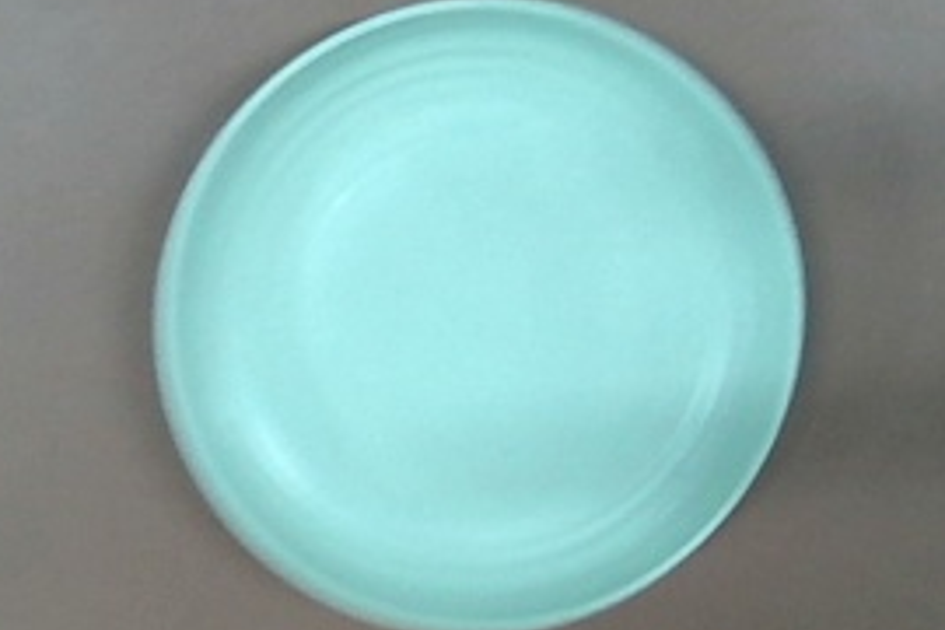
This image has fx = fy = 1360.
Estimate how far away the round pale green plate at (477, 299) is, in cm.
42.2
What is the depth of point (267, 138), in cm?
41.9
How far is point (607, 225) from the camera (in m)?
0.44
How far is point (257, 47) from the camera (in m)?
0.43
